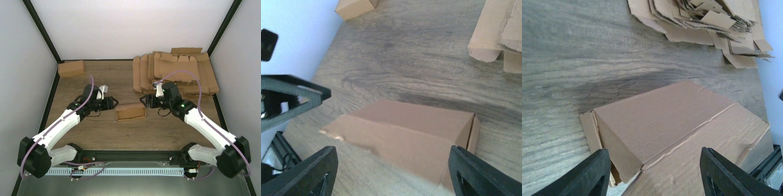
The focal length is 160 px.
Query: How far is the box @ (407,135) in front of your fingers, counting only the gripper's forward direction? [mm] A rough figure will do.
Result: Around 74mm forward.
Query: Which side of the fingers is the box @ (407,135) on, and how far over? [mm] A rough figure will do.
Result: From here, 17mm right.
